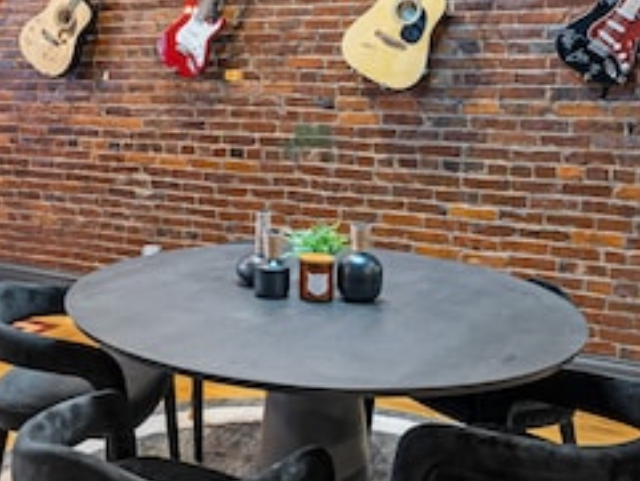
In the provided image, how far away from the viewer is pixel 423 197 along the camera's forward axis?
4.05 metres

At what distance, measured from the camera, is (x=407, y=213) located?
4.09 metres

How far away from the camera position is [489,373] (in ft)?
5.66

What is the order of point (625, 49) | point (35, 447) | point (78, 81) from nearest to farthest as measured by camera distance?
point (35, 447), point (625, 49), point (78, 81)

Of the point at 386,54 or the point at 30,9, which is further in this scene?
the point at 30,9

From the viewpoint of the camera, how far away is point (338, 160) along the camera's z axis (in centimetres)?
419

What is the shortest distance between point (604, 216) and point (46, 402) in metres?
2.44

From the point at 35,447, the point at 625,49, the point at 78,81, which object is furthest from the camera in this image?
the point at 78,81

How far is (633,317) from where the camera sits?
3808 mm

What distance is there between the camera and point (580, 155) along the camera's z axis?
377 cm

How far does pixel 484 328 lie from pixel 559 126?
199 centimetres

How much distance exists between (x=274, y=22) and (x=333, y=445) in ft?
8.49

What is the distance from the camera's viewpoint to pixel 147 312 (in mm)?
2010

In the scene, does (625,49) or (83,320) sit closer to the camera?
(83,320)

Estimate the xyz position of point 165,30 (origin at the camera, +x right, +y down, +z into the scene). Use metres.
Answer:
(-0.81, -1.10, 4.46)

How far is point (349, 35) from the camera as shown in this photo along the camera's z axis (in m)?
4.00

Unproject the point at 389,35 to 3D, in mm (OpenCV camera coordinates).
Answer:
(294, -912, 3901)

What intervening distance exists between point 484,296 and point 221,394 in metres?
1.68

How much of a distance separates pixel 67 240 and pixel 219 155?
3.82 ft

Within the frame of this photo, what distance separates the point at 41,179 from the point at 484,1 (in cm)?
272

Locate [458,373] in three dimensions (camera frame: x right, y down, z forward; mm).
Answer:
(243, 238, 1720)

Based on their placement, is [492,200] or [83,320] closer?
[83,320]

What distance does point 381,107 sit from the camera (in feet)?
13.3
